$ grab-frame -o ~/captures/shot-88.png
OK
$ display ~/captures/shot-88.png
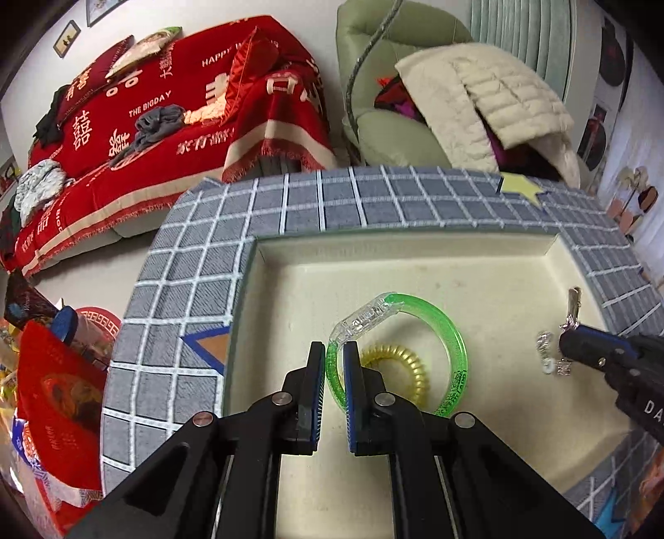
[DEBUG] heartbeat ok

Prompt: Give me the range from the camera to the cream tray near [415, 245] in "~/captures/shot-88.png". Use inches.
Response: around 7.7 inches

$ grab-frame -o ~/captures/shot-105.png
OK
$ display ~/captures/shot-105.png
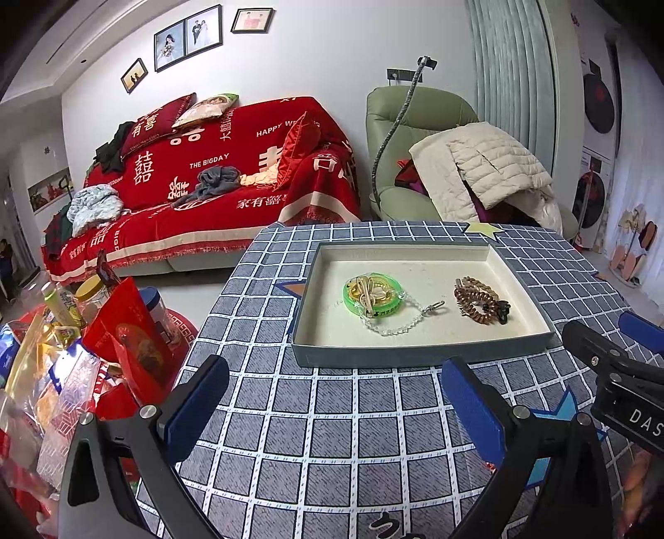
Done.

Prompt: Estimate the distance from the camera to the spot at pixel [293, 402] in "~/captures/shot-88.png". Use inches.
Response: around 3.0 inches

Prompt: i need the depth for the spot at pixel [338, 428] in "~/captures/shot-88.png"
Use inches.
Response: around 5.2 inches

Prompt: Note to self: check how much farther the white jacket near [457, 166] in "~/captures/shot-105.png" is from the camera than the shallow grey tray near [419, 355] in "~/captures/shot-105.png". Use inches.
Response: around 18.6 inches

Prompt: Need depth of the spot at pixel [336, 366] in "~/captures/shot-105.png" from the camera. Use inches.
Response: around 9.6 inches

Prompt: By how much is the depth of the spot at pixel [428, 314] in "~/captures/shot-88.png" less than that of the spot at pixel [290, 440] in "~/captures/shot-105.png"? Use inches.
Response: 2.2 inches

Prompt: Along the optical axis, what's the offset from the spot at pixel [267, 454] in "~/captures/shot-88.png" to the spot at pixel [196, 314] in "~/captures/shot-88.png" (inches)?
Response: around 5.2 inches

